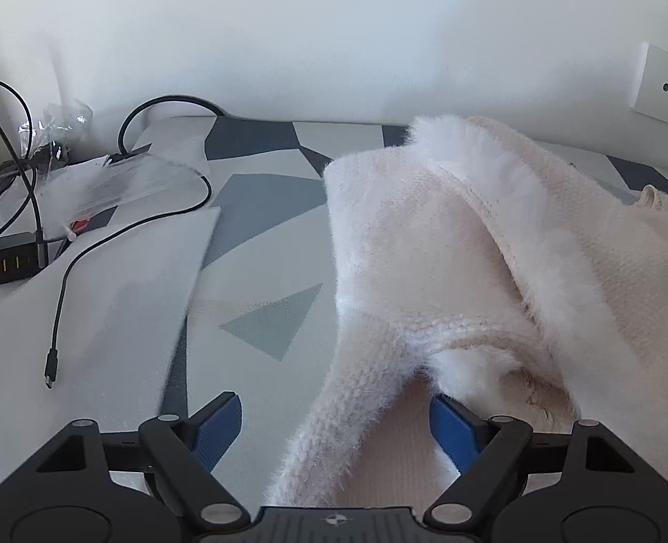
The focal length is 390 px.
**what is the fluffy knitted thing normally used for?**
it's normally worn to keep warm.

**The point @ [12, 265] and the point at [103, 448]: distance?**
about 29.5 cm

**Camera-wise, the point @ [12, 265] or the point at [103, 448], which is closer?**
the point at [103, 448]

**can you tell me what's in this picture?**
a fuzzy pale pink knit garment lies on a surface with a grey geometric pattern, next to some black cables and a white sheet-like item, with a black and blue gripper in front.

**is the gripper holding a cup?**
no, there's no cup in it.

